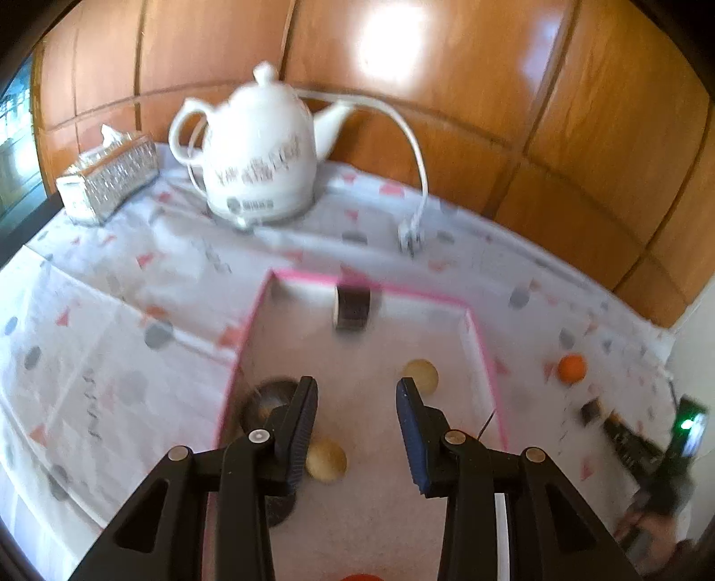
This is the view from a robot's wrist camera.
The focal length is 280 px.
Do you think point column 472, row 439 or point column 466, row 115 is closer to the camera?
=> point column 472, row 439
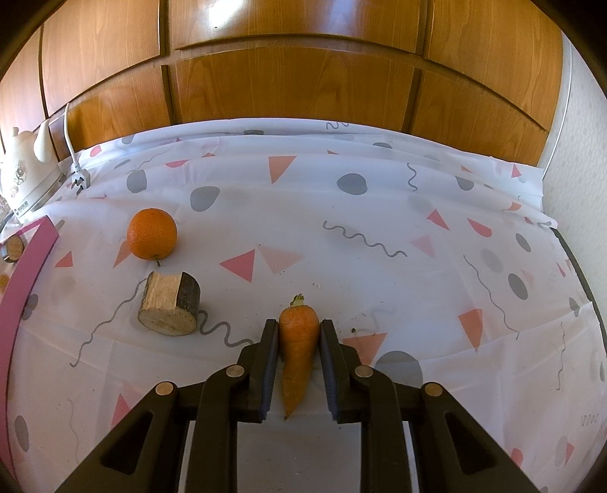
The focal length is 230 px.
Do you think point column 268, row 157 or point column 134, row 325 is closer to the camera?
=> point column 134, row 325
